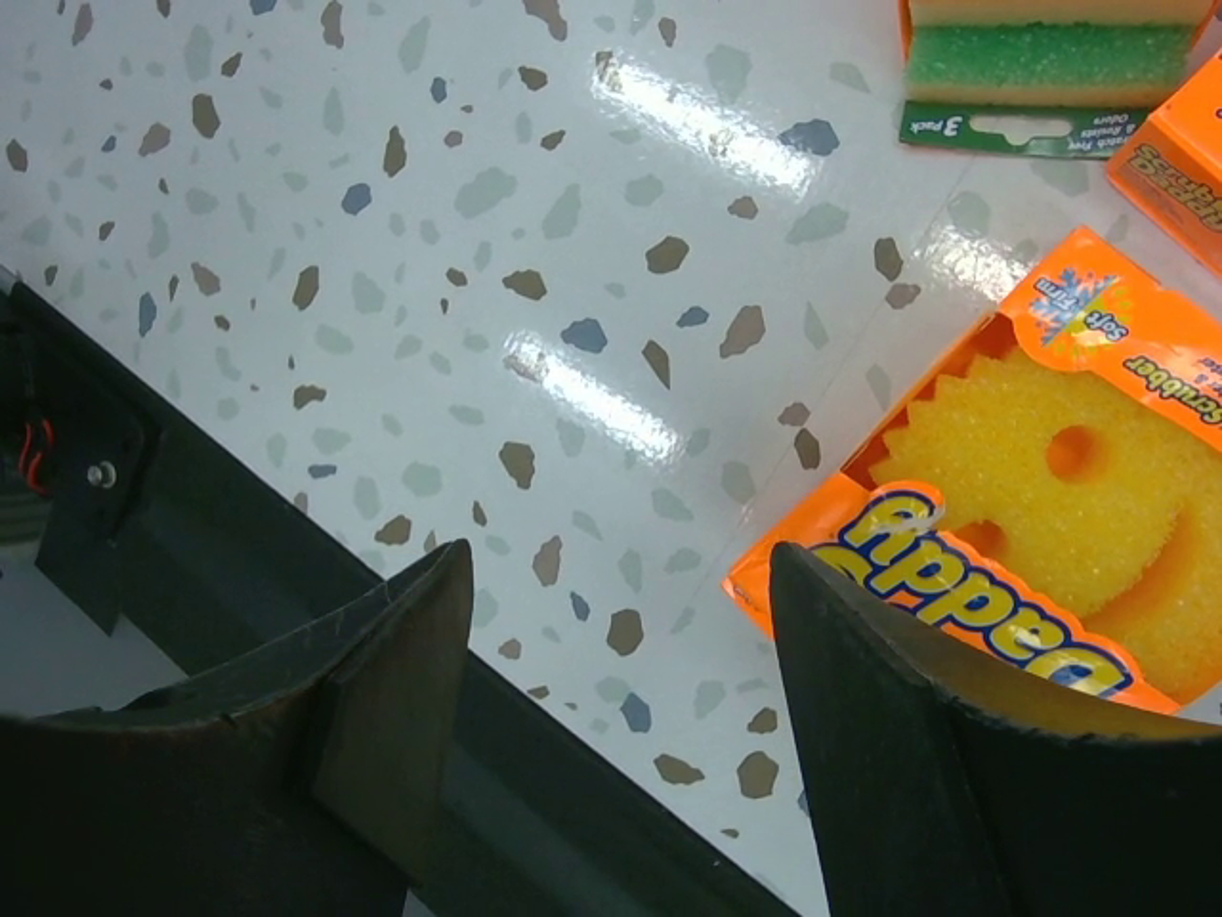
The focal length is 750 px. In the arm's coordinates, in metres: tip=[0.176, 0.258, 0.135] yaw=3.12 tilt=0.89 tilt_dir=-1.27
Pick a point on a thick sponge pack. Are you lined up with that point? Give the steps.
Thick sponge pack: at (1079, 488)
Going straight down, the gripper lands at: (755, 506)
Error right in the picture ≈ 0.093 m
Error up in the picture ≈ 0.011 m
Picture right, in the arm's axes = (cos(yaw), sin(yaw)) = (cos(3.12), sin(3.12)) = (-1.000, 0.022)
Picture up, in the arm's axes = (-sin(yaw), cos(yaw)) = (-0.022, -1.000)
Move = error right · picture right + error up · picture up = 0.093 · (-1.000, 0.022) + 0.011 · (-0.022, -1.000) = (-0.093, -0.009) m
Target = tip + move = (0.176, 0.258) + (-0.093, -0.009) = (0.083, 0.249) m
Length of the move = √((-0.093)² + (-0.009)²) = 0.093 m
Lined up (within 0.02 m)? 0.093 ≥ 0.02, so no
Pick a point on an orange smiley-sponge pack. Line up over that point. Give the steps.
Orange smiley-sponge pack: at (1028, 507)
Going straight down, the gripper lands at: (755, 506)
Error right in the picture ≈ 0.081 m
Error up in the picture ≈ 0.006 m
Picture right, in the arm's axes = (cos(yaw), sin(yaw)) = (cos(3.12), sin(3.12)) = (-1.000, 0.022)
Picture up, in the arm's axes = (-sin(yaw), cos(yaw)) = (-0.022, -1.000)
Move = error right · picture right + error up · picture up = 0.081 · (-1.000, 0.022) + 0.006 · (-0.022, -1.000) = (-0.081, -0.004) m
Target = tip + move = (0.176, 0.258) + (-0.081, -0.004) = (0.095, 0.254) m
Length of the move = √((-0.081)² + (-0.004)²) = 0.081 m
Lined up to begin with (within 0.02 m)? 0.081 ≥ 0.02, so no
